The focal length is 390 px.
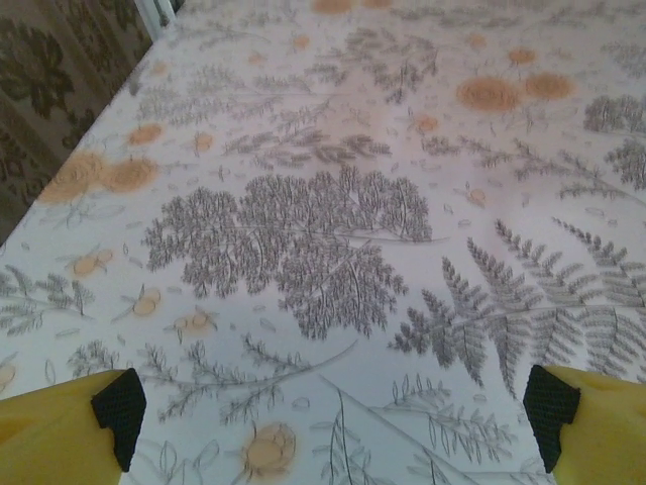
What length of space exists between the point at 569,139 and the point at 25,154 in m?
0.384

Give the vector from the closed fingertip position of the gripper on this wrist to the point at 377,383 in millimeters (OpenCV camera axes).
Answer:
(19, 24, 69)

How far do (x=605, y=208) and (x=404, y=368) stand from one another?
0.139 m

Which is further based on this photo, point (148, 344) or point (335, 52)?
point (335, 52)

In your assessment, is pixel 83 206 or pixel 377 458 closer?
pixel 377 458

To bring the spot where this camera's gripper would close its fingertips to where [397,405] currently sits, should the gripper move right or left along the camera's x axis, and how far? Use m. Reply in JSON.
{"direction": "right", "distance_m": 0.027}

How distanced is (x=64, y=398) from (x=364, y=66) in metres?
0.286

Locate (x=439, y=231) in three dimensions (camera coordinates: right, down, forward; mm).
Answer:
(59, -6, 204)

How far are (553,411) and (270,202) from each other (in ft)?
0.570

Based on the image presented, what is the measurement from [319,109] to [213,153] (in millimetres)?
78

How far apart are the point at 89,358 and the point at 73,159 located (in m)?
0.150

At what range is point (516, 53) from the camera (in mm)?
290

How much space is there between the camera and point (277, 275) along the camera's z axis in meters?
0.197

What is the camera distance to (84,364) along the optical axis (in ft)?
0.586

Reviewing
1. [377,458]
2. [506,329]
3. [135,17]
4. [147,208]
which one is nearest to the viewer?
[377,458]

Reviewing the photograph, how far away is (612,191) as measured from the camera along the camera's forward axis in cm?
21.0

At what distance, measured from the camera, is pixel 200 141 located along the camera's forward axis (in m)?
0.262

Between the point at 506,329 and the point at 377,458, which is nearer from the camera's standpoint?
the point at 377,458

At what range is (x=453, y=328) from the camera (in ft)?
0.570

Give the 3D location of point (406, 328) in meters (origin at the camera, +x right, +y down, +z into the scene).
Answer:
(0.036, 0.038, 0.175)

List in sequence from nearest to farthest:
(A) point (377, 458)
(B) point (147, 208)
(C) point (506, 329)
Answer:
1. (A) point (377, 458)
2. (C) point (506, 329)
3. (B) point (147, 208)

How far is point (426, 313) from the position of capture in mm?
179

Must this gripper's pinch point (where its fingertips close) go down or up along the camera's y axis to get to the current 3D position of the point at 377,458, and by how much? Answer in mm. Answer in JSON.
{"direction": "down", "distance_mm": 47}

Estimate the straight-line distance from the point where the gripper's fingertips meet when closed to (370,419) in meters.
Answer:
0.073

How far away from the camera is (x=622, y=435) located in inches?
2.54

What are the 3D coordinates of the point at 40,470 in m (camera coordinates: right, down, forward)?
(-0.046, 0.037, 0.063)

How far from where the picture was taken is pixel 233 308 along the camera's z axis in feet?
0.618
